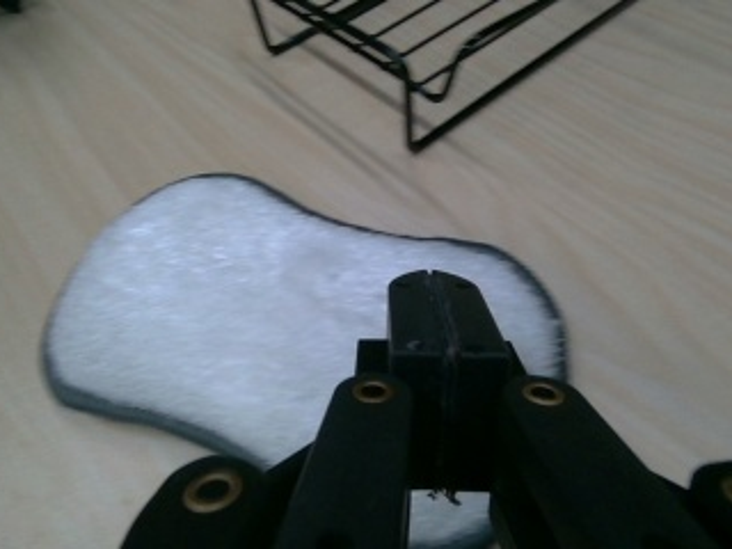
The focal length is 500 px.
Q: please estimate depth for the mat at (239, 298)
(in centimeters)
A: Roughly 17.6 cm.
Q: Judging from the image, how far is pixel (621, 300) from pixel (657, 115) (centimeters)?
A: That's roughly 9.7 cm.
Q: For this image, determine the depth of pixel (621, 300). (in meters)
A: The camera is 0.163 m from pixel (621, 300).
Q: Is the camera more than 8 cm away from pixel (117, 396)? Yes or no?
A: Yes
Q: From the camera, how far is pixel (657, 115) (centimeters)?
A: I'd estimate 20.7 cm.
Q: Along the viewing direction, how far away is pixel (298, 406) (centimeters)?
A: It's roughly 15.2 cm from the lens.
